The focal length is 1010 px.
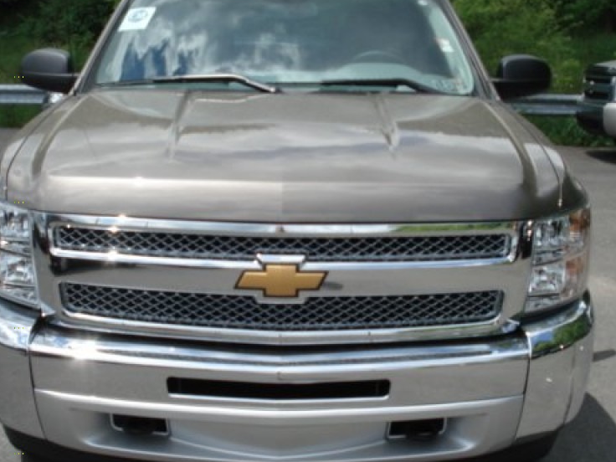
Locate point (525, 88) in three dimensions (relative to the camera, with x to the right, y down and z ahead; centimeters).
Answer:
(107, -70, 501)

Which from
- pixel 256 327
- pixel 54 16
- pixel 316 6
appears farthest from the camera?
pixel 54 16

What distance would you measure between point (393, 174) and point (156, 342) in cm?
88

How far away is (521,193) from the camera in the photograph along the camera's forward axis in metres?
3.09

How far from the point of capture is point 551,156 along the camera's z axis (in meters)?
3.45

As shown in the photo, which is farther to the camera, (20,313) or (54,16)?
(54,16)

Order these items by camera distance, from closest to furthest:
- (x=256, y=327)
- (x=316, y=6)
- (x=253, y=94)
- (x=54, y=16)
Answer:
(x=256, y=327)
(x=253, y=94)
(x=316, y=6)
(x=54, y=16)

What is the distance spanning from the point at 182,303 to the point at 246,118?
85 cm

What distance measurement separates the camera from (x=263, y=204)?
9.58 ft

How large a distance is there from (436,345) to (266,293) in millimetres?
542

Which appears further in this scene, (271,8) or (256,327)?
(271,8)

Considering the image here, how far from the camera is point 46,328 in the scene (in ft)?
9.97

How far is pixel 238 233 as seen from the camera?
9.54ft

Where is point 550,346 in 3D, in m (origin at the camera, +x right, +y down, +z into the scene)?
(0.74, 0.35, 3.10)

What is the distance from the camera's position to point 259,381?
291 centimetres

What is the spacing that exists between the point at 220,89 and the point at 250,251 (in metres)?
1.39

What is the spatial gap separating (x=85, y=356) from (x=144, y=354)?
17 centimetres

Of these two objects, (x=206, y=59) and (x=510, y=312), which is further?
(x=206, y=59)

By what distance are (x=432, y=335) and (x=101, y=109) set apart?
1567mm

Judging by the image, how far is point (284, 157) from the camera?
3134mm

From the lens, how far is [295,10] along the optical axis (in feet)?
15.5

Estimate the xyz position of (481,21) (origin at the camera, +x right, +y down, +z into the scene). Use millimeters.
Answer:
(2485, -3002, 14500)

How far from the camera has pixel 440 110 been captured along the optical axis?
386 cm
